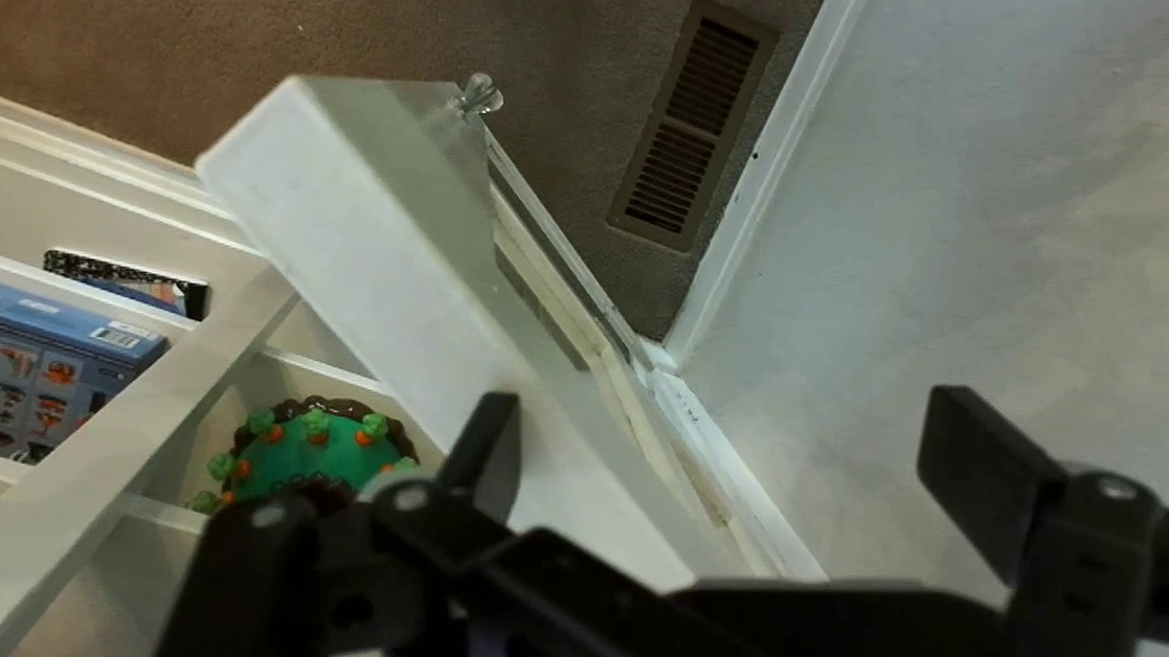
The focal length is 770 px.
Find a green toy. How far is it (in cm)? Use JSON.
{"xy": [315, 444], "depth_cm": 70.5}
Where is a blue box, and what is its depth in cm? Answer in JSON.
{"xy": [17, 362], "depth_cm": 63.5}
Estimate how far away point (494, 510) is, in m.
0.128
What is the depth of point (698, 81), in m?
1.100
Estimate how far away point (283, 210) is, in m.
0.144
